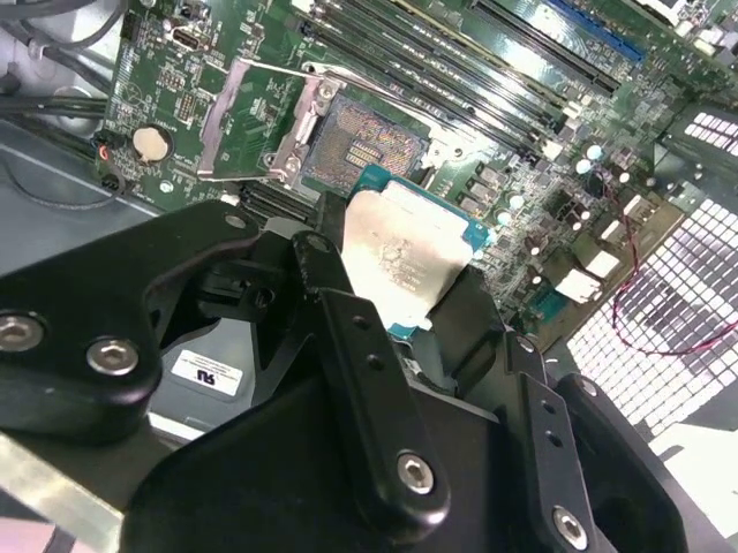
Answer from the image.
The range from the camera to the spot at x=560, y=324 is 29.9 centimetres.
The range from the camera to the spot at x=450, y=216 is 13.8 centimetres.
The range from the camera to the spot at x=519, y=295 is 31.4 centimetres.
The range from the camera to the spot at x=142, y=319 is 6.8 centimetres.
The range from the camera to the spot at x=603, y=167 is 26.6 centimetres.
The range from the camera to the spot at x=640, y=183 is 26.8 centimetres.
